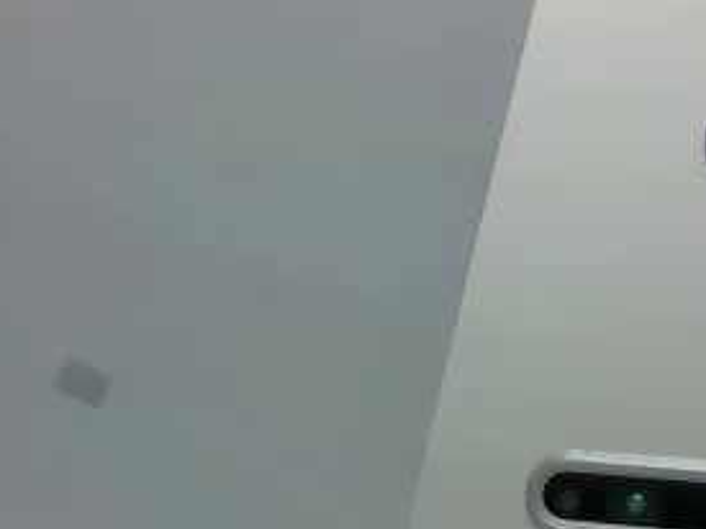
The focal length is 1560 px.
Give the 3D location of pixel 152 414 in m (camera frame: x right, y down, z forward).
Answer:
(-0.117, 0.088, 0.911)

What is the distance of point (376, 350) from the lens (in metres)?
0.92

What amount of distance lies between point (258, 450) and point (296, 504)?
39 mm

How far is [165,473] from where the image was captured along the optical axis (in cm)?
90.7

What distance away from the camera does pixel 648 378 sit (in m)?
1.98

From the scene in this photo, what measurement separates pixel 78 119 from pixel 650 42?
1185 mm

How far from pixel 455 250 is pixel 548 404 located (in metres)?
1.08

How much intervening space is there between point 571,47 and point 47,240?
1.18m

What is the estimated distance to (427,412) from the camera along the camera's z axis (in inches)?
35.86

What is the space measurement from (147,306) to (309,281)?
97mm

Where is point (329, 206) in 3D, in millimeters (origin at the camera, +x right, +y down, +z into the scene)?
(-14, -34, 928)

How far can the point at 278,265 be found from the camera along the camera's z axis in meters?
0.92

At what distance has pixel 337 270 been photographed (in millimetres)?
923

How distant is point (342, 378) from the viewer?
0.91m

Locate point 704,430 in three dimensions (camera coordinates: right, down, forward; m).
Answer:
(0.427, 0.205, 1.974)

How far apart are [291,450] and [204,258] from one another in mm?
125

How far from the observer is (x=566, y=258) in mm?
1984

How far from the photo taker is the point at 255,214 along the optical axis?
3.042 ft
